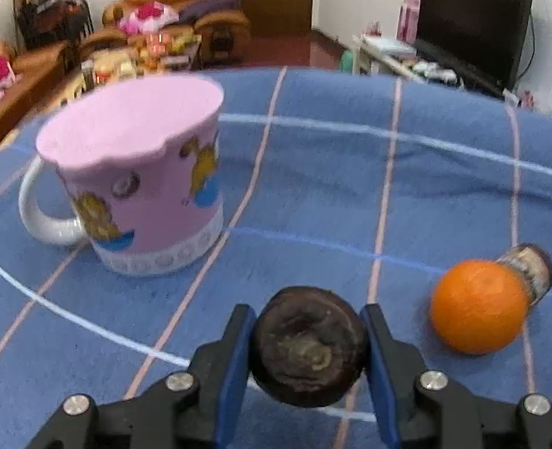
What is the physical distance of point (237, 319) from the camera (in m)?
0.109

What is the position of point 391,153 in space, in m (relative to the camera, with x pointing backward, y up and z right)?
(-0.223, 0.048, 0.076)

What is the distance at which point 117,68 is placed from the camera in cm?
151.7

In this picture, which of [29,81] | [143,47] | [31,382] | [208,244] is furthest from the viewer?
[29,81]

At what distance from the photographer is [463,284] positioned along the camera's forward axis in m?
0.139

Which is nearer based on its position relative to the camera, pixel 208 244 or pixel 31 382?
pixel 31 382

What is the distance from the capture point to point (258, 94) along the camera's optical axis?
0.259 metres

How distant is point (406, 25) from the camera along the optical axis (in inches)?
71.67

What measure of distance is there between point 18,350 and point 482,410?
20.3cm

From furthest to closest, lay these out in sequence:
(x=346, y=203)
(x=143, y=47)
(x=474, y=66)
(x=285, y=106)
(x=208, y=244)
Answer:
(x=143, y=47)
(x=474, y=66)
(x=285, y=106)
(x=346, y=203)
(x=208, y=244)

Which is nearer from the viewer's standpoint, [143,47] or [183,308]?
[183,308]

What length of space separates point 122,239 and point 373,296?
0.422ft

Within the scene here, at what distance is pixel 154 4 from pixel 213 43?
2.579 ft

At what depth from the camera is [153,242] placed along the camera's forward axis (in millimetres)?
171

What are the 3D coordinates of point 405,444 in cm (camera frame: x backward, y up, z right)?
(-6.2, -4.8, 2.7)

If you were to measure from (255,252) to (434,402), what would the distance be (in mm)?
141

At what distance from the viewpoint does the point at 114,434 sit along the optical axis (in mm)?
65

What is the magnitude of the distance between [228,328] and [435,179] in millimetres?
172

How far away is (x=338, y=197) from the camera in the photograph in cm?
22.3

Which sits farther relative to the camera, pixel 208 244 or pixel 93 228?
pixel 208 244

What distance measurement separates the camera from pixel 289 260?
0.192 meters

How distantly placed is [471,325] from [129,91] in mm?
211

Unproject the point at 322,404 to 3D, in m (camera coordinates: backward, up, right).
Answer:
(-0.095, -0.054, 0.013)
